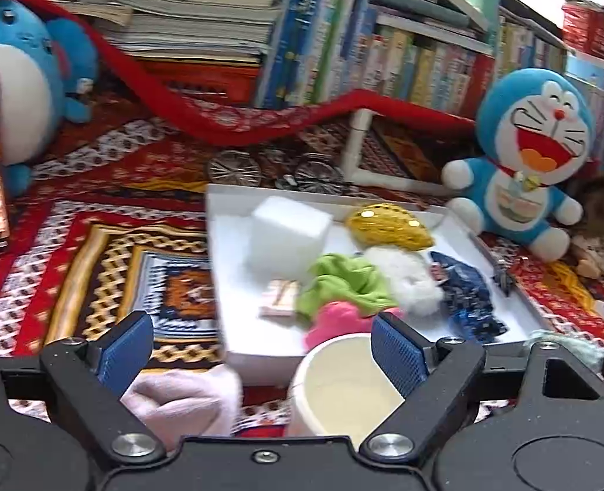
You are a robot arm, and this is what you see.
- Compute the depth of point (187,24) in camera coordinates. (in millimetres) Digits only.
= 452
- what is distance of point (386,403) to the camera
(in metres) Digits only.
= 0.209
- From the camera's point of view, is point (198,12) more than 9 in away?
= Yep.
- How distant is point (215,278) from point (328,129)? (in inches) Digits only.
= 14.4
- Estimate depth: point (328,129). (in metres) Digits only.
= 0.616
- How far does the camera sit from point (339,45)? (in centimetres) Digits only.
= 55.6
